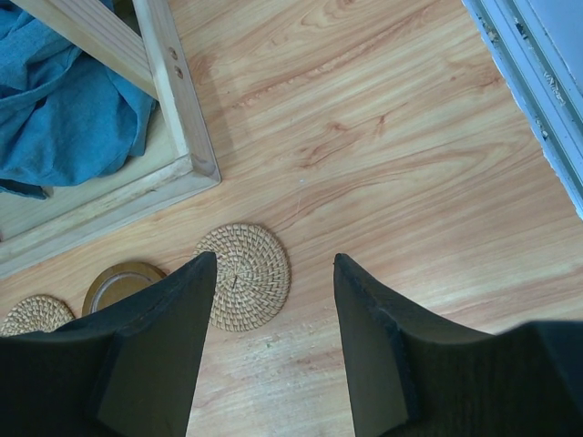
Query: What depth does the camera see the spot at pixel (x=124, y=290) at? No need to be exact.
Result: 14 inches
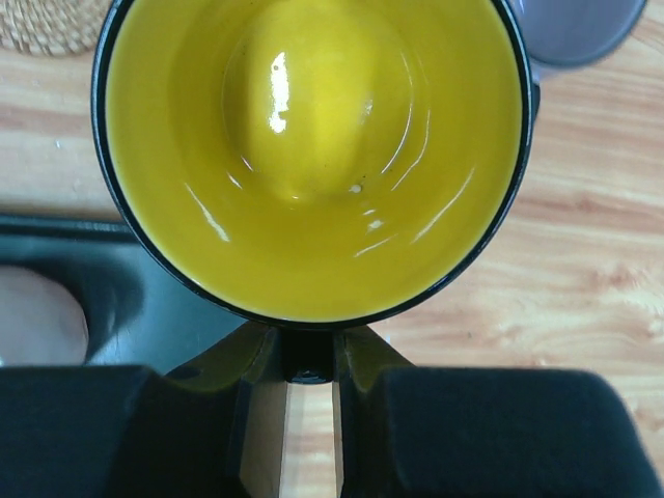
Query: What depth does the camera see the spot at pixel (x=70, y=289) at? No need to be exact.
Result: 9 inches
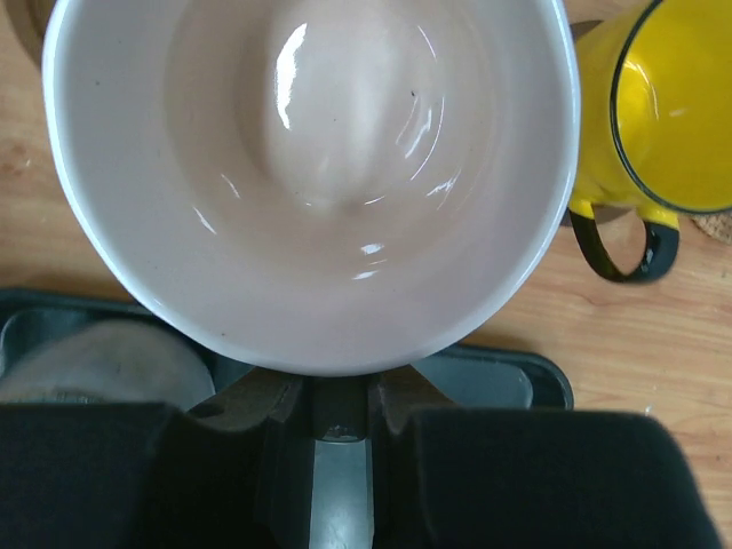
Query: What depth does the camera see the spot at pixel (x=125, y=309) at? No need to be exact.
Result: 9 inches
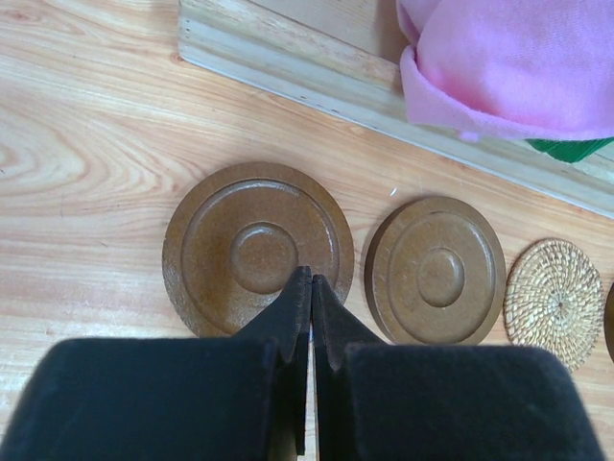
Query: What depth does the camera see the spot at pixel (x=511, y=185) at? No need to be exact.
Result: 11 inches
